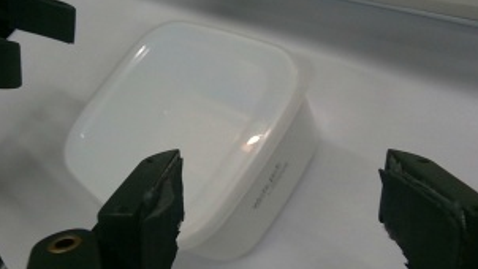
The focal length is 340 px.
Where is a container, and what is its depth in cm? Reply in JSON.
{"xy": [200, 95], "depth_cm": 17.3}
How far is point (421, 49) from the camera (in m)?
0.21
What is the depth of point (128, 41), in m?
0.33
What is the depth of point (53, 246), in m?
0.07
